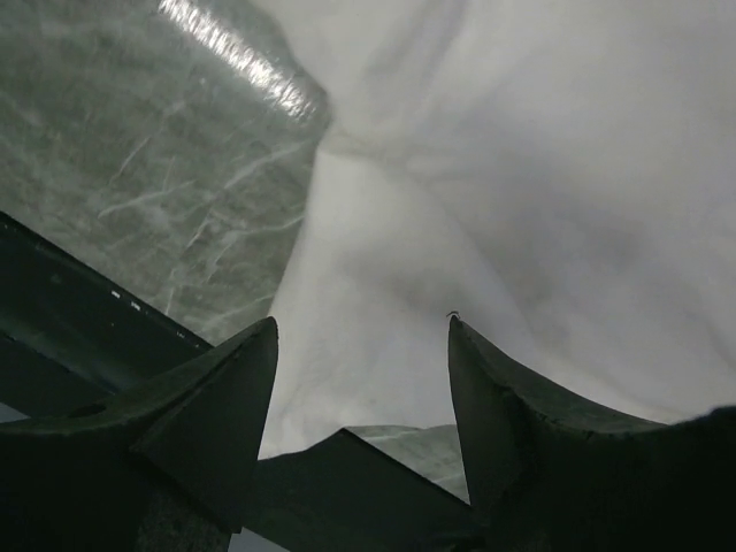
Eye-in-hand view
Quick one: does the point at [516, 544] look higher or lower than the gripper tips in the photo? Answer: lower
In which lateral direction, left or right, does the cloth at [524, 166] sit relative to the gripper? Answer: right
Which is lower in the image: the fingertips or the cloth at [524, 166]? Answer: the fingertips
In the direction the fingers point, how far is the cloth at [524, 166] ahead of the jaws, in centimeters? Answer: 6.9 centimeters
